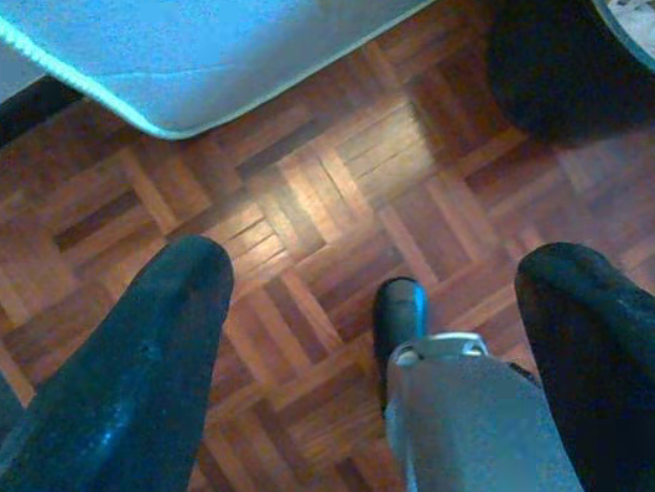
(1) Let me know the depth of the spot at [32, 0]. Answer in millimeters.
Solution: 288
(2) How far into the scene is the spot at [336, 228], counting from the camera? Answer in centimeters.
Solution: 64.8
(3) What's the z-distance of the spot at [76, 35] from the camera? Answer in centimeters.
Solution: 33.3
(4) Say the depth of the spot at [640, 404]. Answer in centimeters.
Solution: 6.4
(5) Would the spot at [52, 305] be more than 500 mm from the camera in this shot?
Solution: yes
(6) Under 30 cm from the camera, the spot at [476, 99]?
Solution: no
